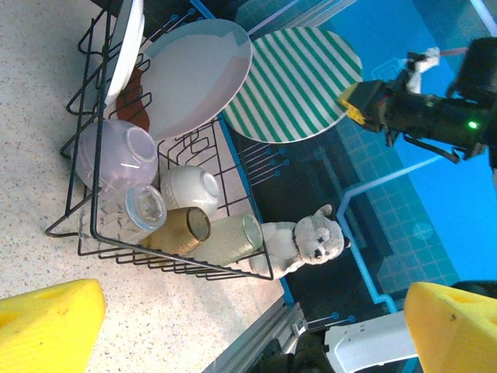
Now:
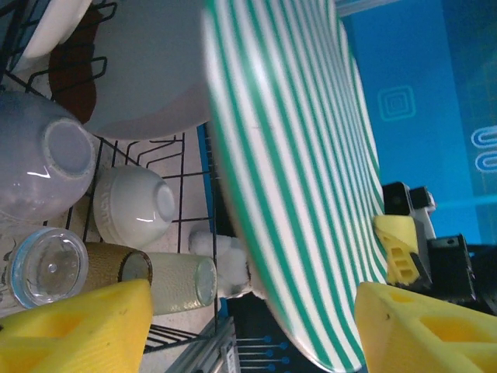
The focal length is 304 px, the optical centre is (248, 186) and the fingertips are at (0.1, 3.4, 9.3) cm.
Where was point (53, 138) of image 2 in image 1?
[131, 137]
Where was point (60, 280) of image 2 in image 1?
[152, 215]
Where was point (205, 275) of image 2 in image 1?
[250, 226]
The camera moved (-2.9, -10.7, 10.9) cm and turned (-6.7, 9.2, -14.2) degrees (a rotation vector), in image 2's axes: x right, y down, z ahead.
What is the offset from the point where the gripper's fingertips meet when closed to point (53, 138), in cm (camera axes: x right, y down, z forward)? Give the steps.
In image 1: (131, 137)
Lens distortion: small
With the camera's turn undone = (131, 137) rotated by (6.7, -9.2, 14.2) degrees = (89, 57)
Shift in y = 57 − 138 = -81 px
Pixels from centre = 57 − 186 = -129 px
Depth = (focal length × move down − pixels from centre × move ahead) / shift = (304 × (-10.7) − (-129) × 10.9) / (-81) = (-3252.8 − (-1406.1)) / (-81) = -1846.7 / (-81) = 22.8 cm
Right of the camera ≈ -14.9 cm
Down from the camera ≈ -3.6 cm
Offset = (right, down, depth) − fingertips = (-14.9, -3.6, 22.8) − (0.1, 3.4, 9.3) = (-15.0, -7.0, 13.5) cm
Between the fingers? no
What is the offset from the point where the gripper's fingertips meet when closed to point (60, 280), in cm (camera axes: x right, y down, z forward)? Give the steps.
In image 1: (152, 215)
Lens distortion: small
With the camera's turn undone = (152, 215) rotated by (6.7, -9.2, 14.2) degrees = (95, 148)
Shift in y = 148 − 280 = -132 px
Pixels from centre = 148 − 186 = -38 px
Depth = (focal length × move down − pixels from centre × move ahead) / shift = (304 × (-10.7) − (-38) × 10.9) / (-132) = (-3252.8 − (-414.2)) / (-132) = -2838.6 / (-132) = 21.5 cm
Right of the camera ≈ -13.5 cm
Down from the camera ≈ 6.8 cm
Offset = (right, down, depth) − fingertips = (-13.5, 6.8, 21.5) − (0.1, 3.4, 9.3) = (-13.6, 3.4, 12.2) cm
Between the fingers? no
